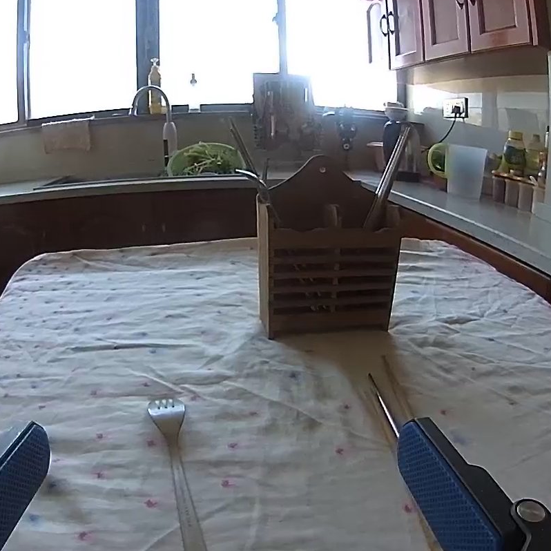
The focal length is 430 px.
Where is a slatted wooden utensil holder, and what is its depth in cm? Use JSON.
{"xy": [329, 277], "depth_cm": 42.3}
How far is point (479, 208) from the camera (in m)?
0.916
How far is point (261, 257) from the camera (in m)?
0.453
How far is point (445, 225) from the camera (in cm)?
88.7
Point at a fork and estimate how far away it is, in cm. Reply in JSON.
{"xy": [168, 411], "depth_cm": 30.8}
